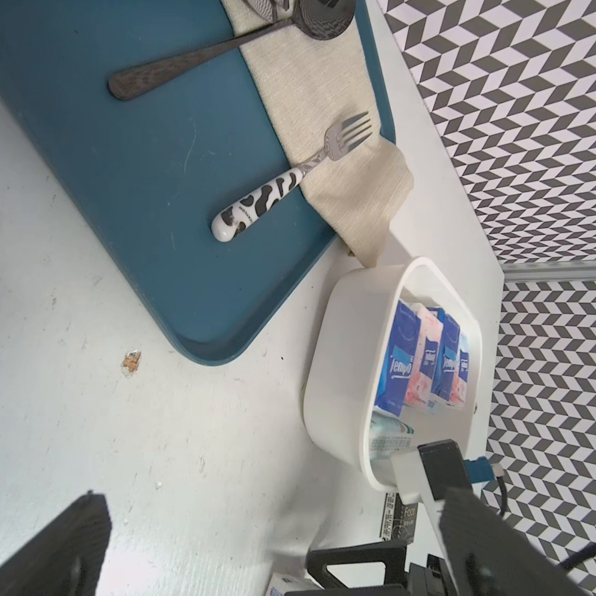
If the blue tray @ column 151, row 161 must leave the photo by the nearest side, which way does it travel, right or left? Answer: Left
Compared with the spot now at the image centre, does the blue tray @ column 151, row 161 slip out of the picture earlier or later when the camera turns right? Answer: Earlier
